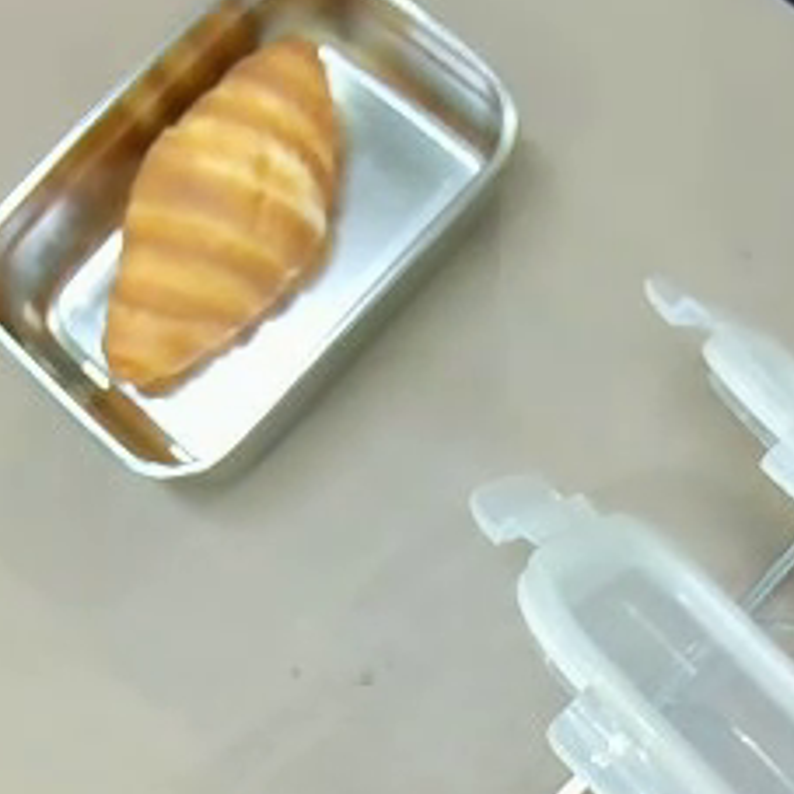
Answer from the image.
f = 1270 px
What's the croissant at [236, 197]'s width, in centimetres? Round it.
It's about 7cm across.
